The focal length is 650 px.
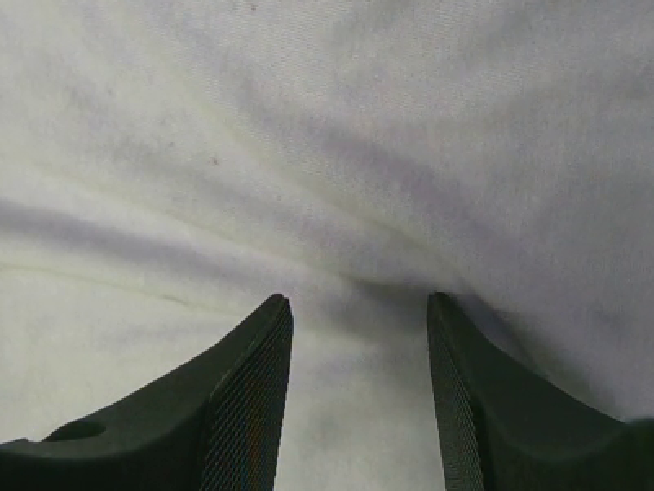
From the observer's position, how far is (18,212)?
231mm

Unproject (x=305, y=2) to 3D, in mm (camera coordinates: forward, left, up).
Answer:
(141, 5, 54)

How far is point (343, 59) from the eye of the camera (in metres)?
0.141

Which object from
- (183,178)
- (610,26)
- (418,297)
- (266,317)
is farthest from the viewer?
(183,178)

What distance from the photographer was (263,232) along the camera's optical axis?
17.1cm

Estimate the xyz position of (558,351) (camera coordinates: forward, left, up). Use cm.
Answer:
(13.5, -5.0, -2.3)

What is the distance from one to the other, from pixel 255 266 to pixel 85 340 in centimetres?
9.3

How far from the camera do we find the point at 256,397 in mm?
109

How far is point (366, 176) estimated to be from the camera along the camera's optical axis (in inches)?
5.80

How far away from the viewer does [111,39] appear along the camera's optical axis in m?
0.178

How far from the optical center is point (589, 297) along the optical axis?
12.7 centimetres

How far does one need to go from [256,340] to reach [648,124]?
0.261 feet

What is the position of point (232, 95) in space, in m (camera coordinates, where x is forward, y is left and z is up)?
(0.161, 0.023, 0.037)

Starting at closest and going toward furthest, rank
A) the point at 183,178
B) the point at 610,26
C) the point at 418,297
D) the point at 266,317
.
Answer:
1. the point at 610,26
2. the point at 266,317
3. the point at 418,297
4. the point at 183,178

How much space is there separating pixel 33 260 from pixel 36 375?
0.054 meters

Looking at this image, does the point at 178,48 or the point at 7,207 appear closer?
the point at 178,48

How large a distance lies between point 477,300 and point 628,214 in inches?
1.52

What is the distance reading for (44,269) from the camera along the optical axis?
23.4 cm

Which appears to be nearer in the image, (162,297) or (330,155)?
(330,155)

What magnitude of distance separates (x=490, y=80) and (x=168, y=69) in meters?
0.088

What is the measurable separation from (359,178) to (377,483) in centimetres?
8.6

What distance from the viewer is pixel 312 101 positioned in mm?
149
